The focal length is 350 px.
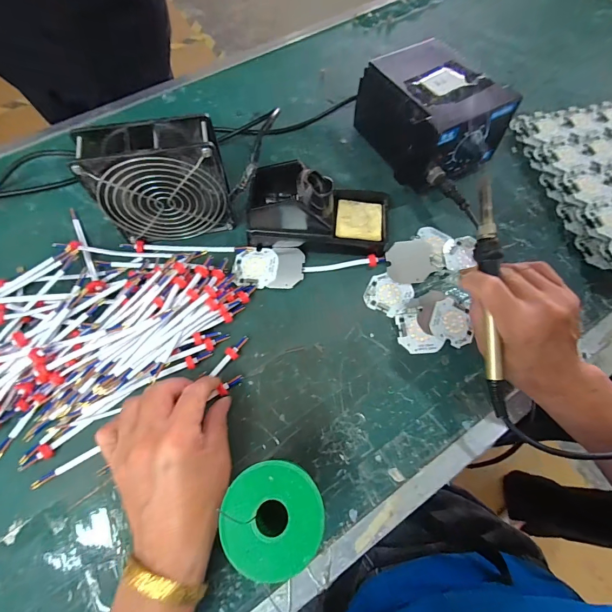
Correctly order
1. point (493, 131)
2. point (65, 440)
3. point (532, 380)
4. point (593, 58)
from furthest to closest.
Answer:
point (593, 58) > point (493, 131) > point (65, 440) > point (532, 380)

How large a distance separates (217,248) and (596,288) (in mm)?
418

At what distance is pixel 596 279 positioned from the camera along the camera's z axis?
38.1 cm

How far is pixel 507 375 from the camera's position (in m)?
0.29

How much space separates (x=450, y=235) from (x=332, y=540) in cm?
32.7

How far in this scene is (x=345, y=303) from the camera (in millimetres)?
364

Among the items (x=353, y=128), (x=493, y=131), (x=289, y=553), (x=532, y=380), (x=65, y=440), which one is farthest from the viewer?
(x=353, y=128)

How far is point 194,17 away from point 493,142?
6.315 feet

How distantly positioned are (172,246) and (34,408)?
19.8 cm

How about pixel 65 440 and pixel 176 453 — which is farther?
pixel 65 440

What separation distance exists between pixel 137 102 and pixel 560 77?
611mm

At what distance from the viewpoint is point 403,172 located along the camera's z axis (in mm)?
416

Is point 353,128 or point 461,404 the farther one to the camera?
point 353,128

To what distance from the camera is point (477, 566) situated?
341 millimetres

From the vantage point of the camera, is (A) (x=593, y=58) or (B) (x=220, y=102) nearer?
(B) (x=220, y=102)

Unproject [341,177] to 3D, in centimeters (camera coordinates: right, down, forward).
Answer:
(4.5, -16.2, 43.3)

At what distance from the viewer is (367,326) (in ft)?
1.17

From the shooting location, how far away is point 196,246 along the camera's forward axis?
388 mm

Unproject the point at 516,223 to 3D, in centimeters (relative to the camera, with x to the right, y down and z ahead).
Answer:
(24.8, -9.8, 40.8)

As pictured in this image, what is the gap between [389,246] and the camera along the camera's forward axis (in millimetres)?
379

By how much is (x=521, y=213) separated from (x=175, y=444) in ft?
1.44

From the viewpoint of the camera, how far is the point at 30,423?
0.31 meters

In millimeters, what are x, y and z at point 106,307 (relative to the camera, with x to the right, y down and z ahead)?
(-191, 2, 331)
